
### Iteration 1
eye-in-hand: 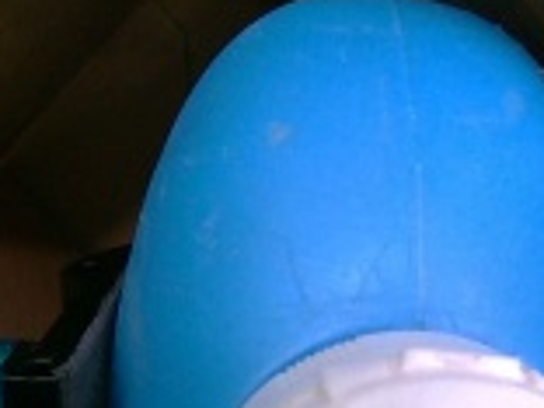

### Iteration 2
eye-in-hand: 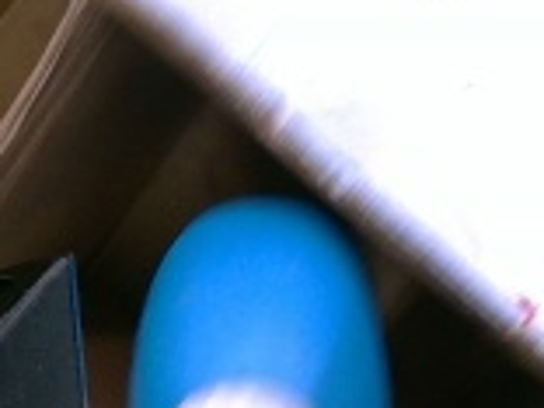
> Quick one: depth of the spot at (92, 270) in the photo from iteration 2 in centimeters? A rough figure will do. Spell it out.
Thirty-two centimetres
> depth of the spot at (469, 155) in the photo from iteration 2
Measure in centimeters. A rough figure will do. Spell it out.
Thirty centimetres
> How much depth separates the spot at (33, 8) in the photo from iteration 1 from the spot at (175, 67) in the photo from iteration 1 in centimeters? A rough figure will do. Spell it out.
Seven centimetres
